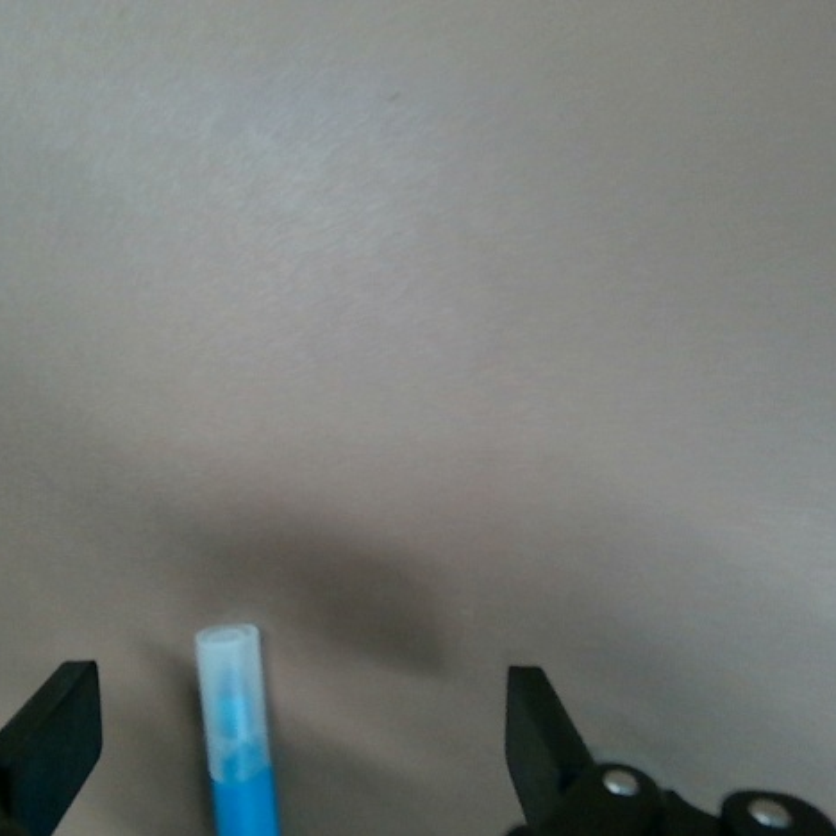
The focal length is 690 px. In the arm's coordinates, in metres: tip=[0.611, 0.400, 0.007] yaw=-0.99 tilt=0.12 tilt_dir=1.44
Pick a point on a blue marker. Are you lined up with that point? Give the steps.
Blue marker: at (231, 674)
Spot straight below the gripper: (316, 666)
Offset right in the picture ≈ -0.020 m
Offset up in the picture ≈ 0.000 m
Picture right, in the arm's axes = (cos(yaw), sin(yaw)) = (cos(-0.99), sin(-0.99)) = (0.549, -0.836)
Picture up, in the arm's axes = (-sin(yaw), cos(yaw)) = (0.836, 0.549)
Move = offset right × picture right + offset up × picture up = -0.020 × (0.549, -0.836) + 0.000 × (0.836, 0.549) = (-0.011, 0.017) m
Goal = tip + move = (0.611, 0.400) + (-0.011, 0.017) = (0.600, 0.417) m
Length of the move = √((-0.011)² + 0.017²) = 0.02025 m
Lined up (within 0.02 m)? 0.02025 ≥ 0.02, so no
